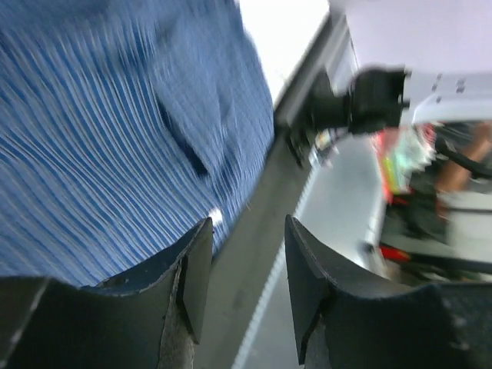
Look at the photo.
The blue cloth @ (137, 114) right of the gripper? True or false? false
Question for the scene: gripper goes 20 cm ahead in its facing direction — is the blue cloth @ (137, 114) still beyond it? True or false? false
